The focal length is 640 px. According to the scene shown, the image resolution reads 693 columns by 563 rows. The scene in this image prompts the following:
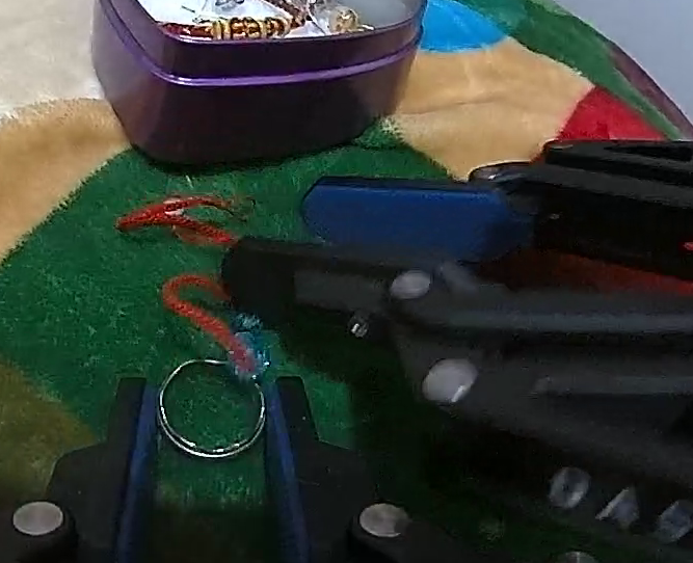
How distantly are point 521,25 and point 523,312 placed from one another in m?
0.210

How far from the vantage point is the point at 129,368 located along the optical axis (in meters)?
0.121

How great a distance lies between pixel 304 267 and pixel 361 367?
0.089 ft

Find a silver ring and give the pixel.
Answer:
(214, 422)

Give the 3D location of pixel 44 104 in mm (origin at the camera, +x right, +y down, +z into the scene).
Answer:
(-75, -45, 143)

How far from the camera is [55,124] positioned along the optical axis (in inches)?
5.61

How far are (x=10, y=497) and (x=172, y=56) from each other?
0.319ft

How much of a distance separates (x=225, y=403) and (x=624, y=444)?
0.258 ft

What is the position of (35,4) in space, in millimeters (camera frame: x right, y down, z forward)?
(-98, -91, 176)

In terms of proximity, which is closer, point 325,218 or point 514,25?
point 325,218

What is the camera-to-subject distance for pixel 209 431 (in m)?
0.120

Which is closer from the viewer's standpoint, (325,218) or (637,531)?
(637,531)

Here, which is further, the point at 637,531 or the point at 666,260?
the point at 666,260

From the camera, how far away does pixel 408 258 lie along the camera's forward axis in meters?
0.120

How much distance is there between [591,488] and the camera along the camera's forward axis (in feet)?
0.248

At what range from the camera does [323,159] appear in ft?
0.567

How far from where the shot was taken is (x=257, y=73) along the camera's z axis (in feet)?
0.461

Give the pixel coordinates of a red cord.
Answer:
(202, 317)

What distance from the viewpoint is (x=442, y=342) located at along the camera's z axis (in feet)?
0.331

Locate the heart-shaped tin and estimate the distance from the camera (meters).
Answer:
[256, 69], 0.140 meters
